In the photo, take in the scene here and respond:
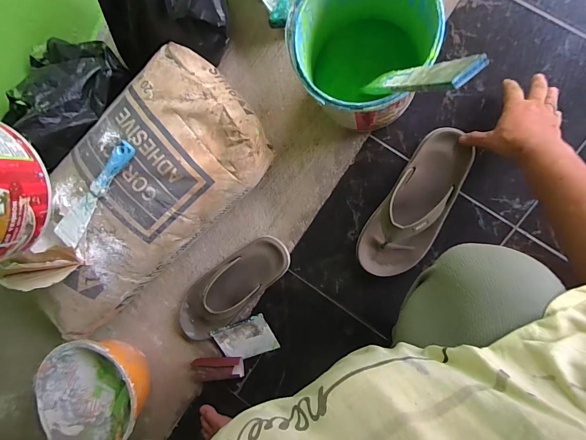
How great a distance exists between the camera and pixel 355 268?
62.1cm

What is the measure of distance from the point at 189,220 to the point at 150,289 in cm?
27.0

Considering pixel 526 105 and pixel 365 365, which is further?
pixel 526 105

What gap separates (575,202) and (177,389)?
0.829 meters

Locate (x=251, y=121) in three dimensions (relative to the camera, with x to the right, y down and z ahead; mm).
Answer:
(-69, -164, 532)

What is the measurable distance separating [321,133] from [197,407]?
26.08 inches

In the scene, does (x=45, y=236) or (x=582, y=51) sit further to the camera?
(x=45, y=236)

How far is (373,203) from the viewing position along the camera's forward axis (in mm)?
599

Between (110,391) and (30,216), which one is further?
(110,391)

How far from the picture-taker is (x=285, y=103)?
62.3cm

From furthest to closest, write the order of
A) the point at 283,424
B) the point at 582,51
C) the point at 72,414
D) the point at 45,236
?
the point at 72,414 → the point at 45,236 → the point at 582,51 → the point at 283,424

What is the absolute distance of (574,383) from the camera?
0.224 metres

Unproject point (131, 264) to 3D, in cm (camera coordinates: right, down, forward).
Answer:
(-28.5, 7.9, 56.8)

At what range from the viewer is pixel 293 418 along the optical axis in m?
0.297

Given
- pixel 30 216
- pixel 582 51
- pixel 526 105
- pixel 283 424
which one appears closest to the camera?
pixel 283 424

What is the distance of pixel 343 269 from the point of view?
2.059ft

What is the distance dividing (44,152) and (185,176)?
244mm

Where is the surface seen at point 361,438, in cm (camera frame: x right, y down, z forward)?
(5.2, 16.4, 24.1)

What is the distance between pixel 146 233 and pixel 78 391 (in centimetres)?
48.4

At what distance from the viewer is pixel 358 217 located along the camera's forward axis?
609 mm

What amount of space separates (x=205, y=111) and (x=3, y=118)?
0.395 m

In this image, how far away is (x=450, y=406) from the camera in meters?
0.233

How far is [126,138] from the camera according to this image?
1.690 feet
